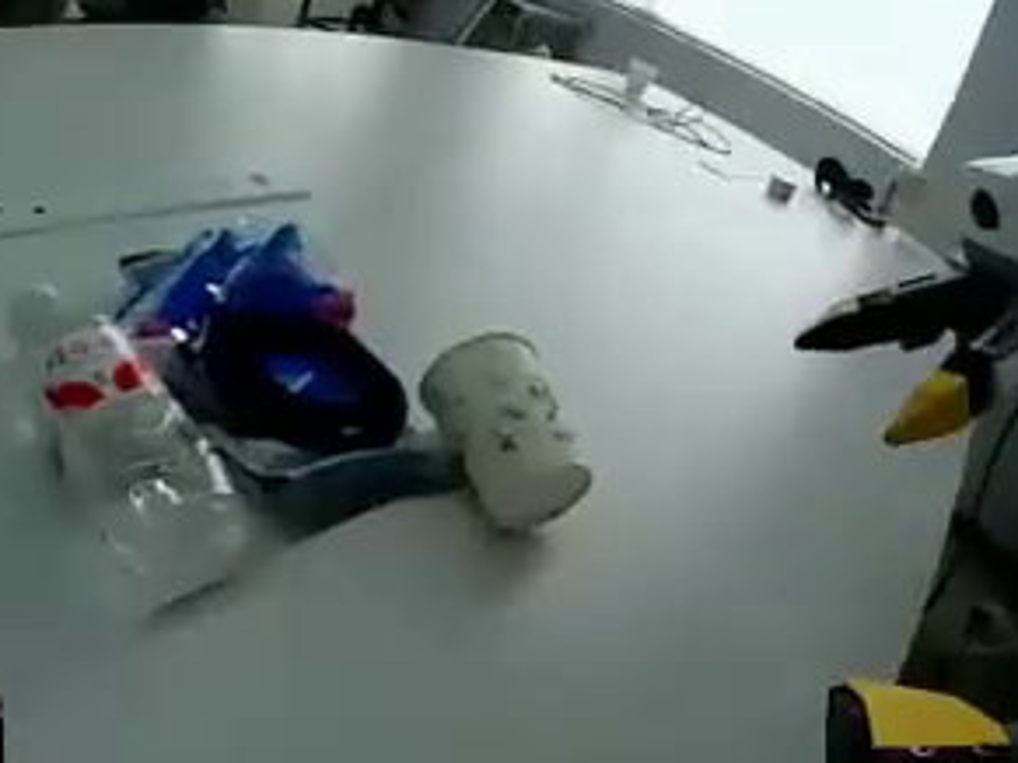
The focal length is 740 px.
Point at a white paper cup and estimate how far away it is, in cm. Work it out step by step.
Pixel: (491, 400)
Opposite edges: (462, 343), (550, 518)
Size in the image = √((550 − 462)² + (518 − 343)²) = 196 px
True size ≈ 9.5 cm
Distance = focal length × true size ÷ size in the image = 740 × 9.5 ÷ 196 = 35.9 cm
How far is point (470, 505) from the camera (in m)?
0.36
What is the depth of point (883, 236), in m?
1.37
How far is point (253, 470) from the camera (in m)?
0.31
